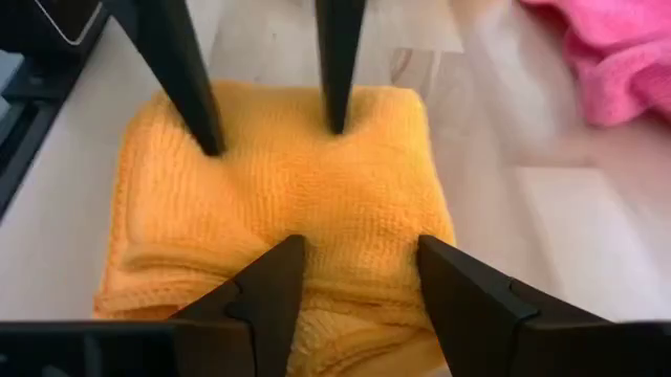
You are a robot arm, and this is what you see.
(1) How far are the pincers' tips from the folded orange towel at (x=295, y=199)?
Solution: 2.8 centimeters
